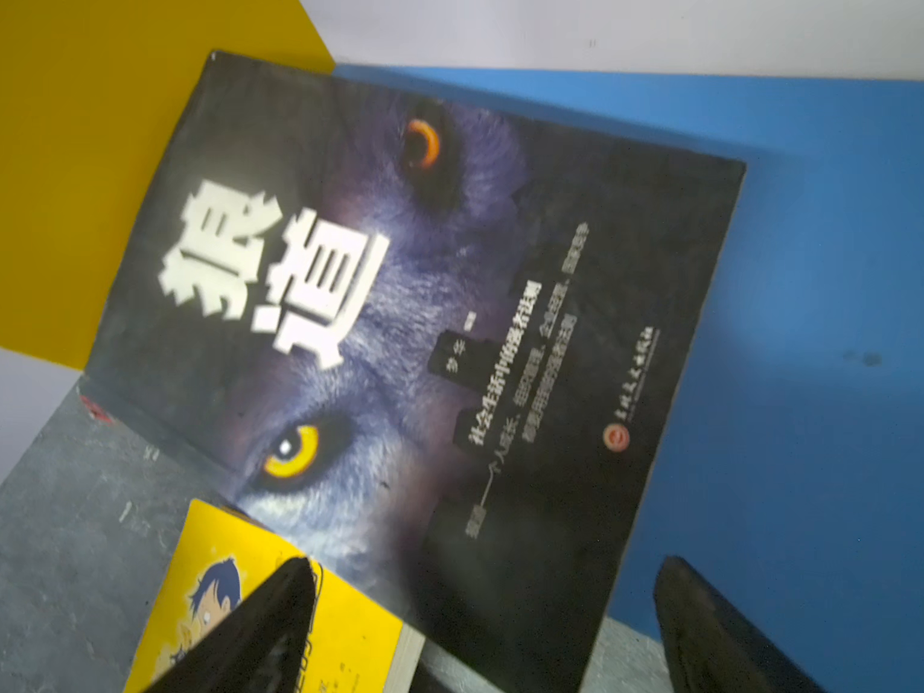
If the camera may only move in a straight line, which of the black book at (x=405, y=300) or the yellow cartoon book at (x=361, y=655) is the longer trip to bump? the yellow cartoon book
A caption banner slides in from one edge of the photo. From which edge, top or bottom, must it come to cover the black book at (x=405, y=300) before the yellow cartoon book at (x=361, y=655)? top
If the picture were mirrored top-to-bottom, would the black book at (x=405, y=300) then sit nearer the bottom edge than the yellow cartoon book at (x=361, y=655)? yes
